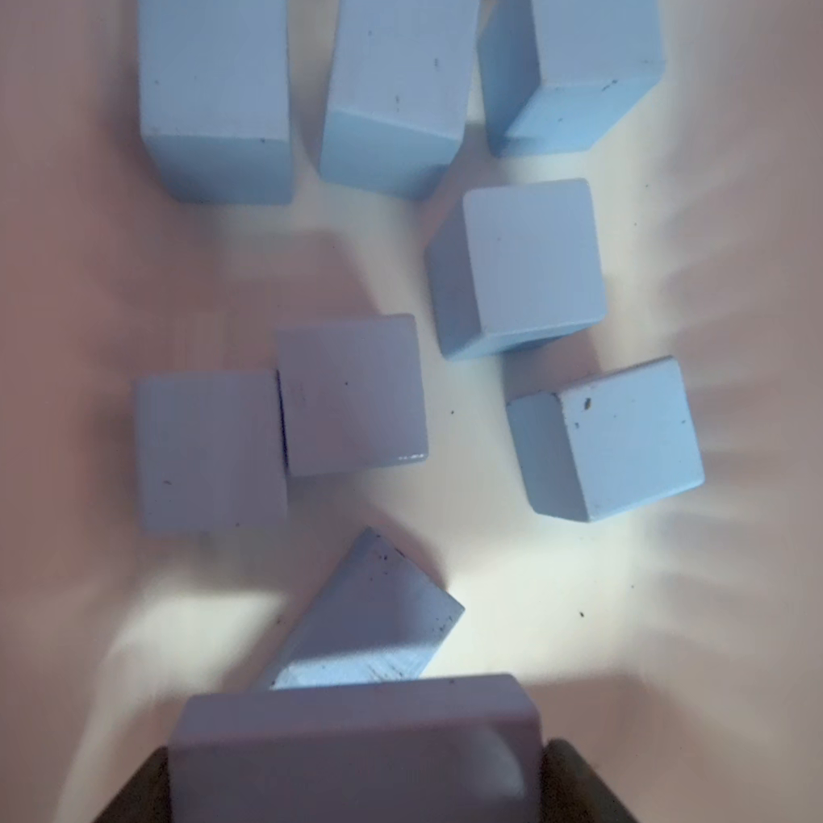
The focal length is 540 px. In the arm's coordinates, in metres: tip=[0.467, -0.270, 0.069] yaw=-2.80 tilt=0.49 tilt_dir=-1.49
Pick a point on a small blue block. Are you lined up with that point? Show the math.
Small blue block: at (607, 448)
Where the gripper would land: (362, 770)
Gap right in the image: about 0.058 m
Gap up in the image: about 0.054 m
Image right, in the arm's axes = (cos(yaw), sin(yaw)) = (cos(-2.80), sin(-2.80)) = (-0.942, -0.335)
Image up, in the arm's axes = (-sin(yaw), cos(yaw)) = (0.335, -0.942)
Move = gap right * image right + gap up * image up = 0.058 * (-0.942, -0.335) + 0.054 * (0.335, -0.942) = (-0.037, -0.070) m
Goal = tip + move = (0.467, -0.270) + (-0.037, -0.070) = (0.430, -0.340) m
Distance to move = sqrt((-0.037)^2 + (-0.070)^2) = 0.079 m
Lined up (within 0.02 m)? 0.079 >= 0.02, so no
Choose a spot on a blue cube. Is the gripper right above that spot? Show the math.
Blue cube: at (403, 68)
Where the gripper would land: (362, 770)
Gap right in the image: about 0.011 m
Gap up in the image: about 0.127 m
Image right, in the arm's axes = (cos(yaw), sin(yaw)) = (cos(-2.80), sin(-2.80)) = (-0.942, -0.335)
Image up, in the arm's axes = (-sin(yaw), cos(yaw)) = (0.335, -0.942)
Move = gap right * image right + gap up * image up = 0.011 * (-0.942, -0.335) + 0.127 * (0.335, -0.942) = (0.032, -0.123) m
Goal = tip + move = (0.467, -0.270) + (0.032, -0.123) = (0.499, -0.393) m
Distance to move = sqrt(0.032^2 + (-0.123)^2) = 0.127 m
Lined up (within 0.02 m)? 0.127 >= 0.02, so no
